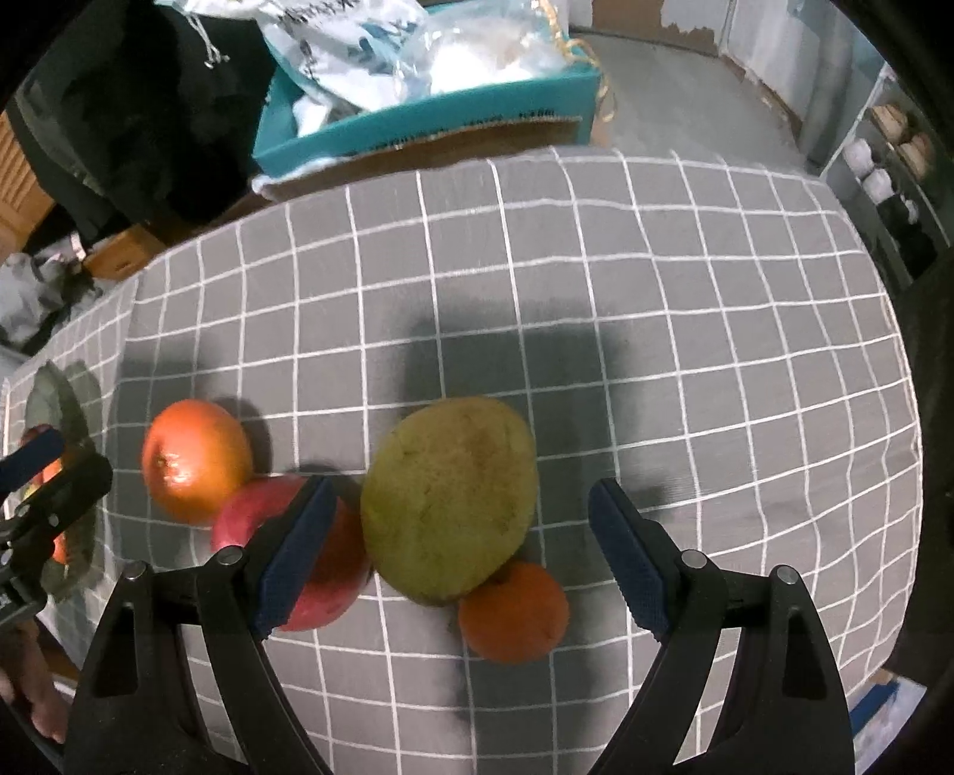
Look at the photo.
Estimate the yellow fruit at (x=448, y=499)'s real width, not how big it looks in the image. [mm] Roughly is fine.
59 millimetres, roughly.
From the camera, how far is the small orange at (x=514, y=617) in mm? Roughly is fine.
115 millimetres or so.
Let me know the depth of the yellow fruit at (x=448, y=499). [mm] Roughly is fine.
It's 105 millimetres away.
